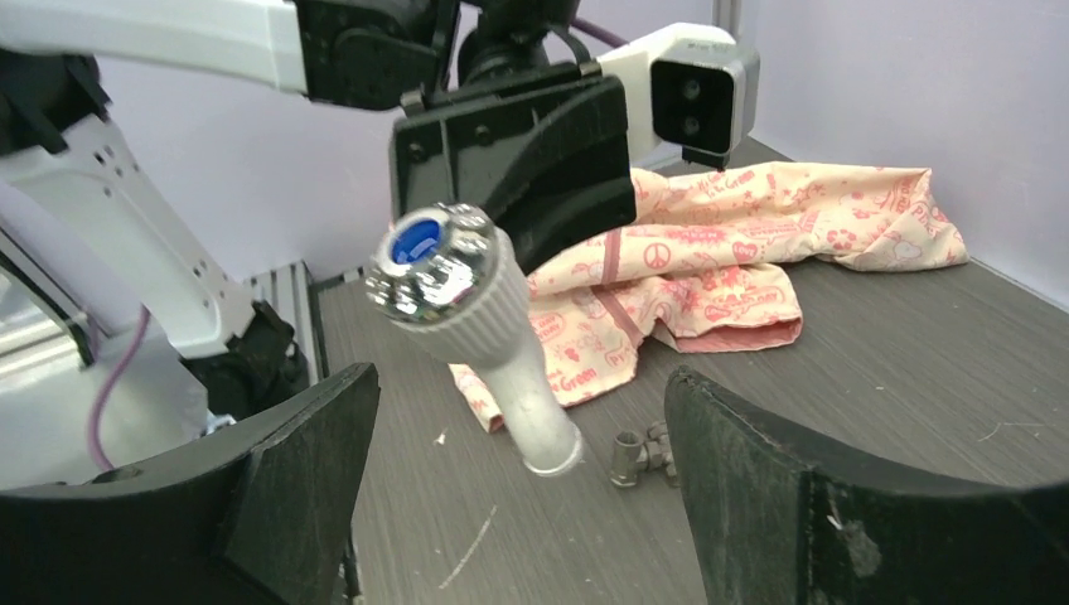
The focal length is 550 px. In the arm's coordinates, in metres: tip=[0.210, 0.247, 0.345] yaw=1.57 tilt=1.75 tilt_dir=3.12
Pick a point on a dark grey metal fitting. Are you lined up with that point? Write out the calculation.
Dark grey metal fitting: at (641, 455)
Where the gripper would land if lowered straight down: (516, 375)
Gap right in the image ≈ 0.057 m
Gap up in the image ≈ 0.169 m, ignoring height (the point only appears below the landing spot because of the viewpoint)
Image right, in the arm's axes = (cos(yaw), sin(yaw)) = (cos(1.57), sin(1.57)) = (0.001, 1.000)
Image up, in the arm's axes = (-sin(yaw), cos(yaw)) = (-1.000, 0.001)
Move = gap right × image right + gap up × image up = 0.057 × (0.001, 1.000) + 0.169 × (-1.000, 0.001) = (-0.169, 0.057) m
New position = tip + move = (0.210, 0.247) + (-0.169, 0.057) = (0.041, 0.304) m
Distance to move = √((-0.169)² + 0.057²) = 0.178 m
Lined up (within 0.02 m)? 0.178 ≥ 0.02, so no
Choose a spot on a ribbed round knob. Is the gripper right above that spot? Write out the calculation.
Ribbed round knob: at (435, 271)
Where the gripper would land if lowered straight down: (516, 375)
Gap right in the image ≈ -0.014 m
Gap up in the image ≈ 0.004 m
Image right, in the arm's axes = (cos(yaw), sin(yaw)) = (cos(1.57), sin(1.57)) = (0.001, 1.000)
Image up, in the arm's axes = (-sin(yaw), cos(yaw)) = (-1.000, 0.001)
Move = gap right × image right + gap up × image up = -0.014 × (0.001, 1.000) + 0.004 × (-1.000, 0.001) = (-0.004, -0.014) m
New position = tip + move = (0.210, 0.247) + (-0.004, -0.014) = (0.206, 0.233) m
Distance to move = √((-0.004)² + (-0.014)²) = 0.015 m
Lined up (within 0.02 m)? 0.015 < 0.02, so yes
